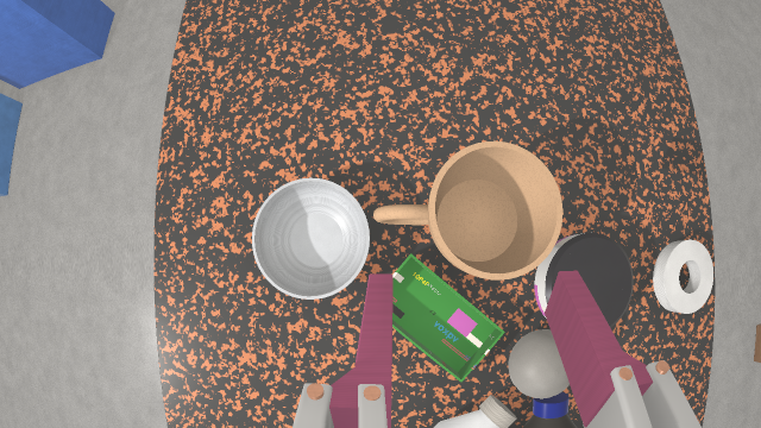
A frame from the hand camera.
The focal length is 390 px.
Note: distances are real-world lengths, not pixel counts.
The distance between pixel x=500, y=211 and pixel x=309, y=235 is 6.4 in.
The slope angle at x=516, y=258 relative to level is 84°.
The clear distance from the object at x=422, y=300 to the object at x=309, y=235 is 0.8 in.
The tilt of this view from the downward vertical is 8°.
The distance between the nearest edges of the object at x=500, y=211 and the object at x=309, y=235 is 0.3 in.
